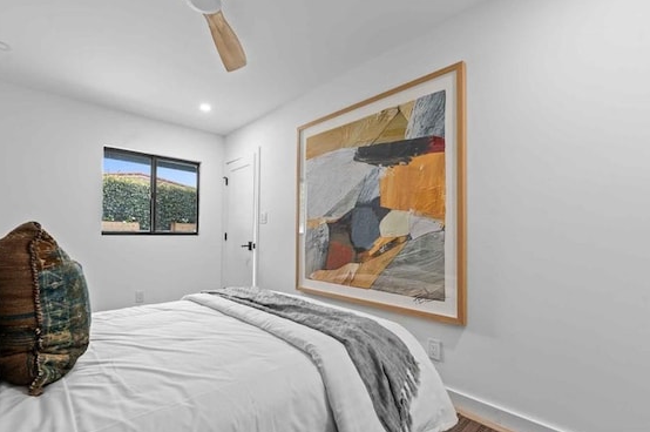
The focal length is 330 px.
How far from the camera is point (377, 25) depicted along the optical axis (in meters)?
2.33

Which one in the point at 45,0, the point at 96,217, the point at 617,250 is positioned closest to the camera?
the point at 617,250

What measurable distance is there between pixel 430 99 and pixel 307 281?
1.87m

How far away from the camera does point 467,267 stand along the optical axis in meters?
2.06

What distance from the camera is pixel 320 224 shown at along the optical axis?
304cm

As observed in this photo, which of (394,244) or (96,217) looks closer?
(394,244)

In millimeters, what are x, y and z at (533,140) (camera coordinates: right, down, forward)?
(1160, -418, 1886)

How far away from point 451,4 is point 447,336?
2.12m

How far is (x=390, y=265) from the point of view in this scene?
7.99 feet

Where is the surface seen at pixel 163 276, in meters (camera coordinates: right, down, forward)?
(-1.98, 0.74, 3.89)

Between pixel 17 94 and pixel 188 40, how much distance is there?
195cm

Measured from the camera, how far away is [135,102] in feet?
11.3

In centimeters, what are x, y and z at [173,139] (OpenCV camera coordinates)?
(-191, -96, 406)

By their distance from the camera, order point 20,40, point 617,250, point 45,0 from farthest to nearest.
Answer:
point 20,40
point 45,0
point 617,250

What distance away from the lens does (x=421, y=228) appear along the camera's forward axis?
227 cm

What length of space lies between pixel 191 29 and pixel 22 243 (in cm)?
193

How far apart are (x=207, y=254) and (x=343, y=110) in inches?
105

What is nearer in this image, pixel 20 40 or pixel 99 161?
pixel 20 40

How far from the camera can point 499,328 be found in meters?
1.92

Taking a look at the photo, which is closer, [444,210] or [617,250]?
[617,250]

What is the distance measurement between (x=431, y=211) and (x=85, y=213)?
3429mm

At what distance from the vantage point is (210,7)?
1.80m

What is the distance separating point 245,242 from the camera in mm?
4048
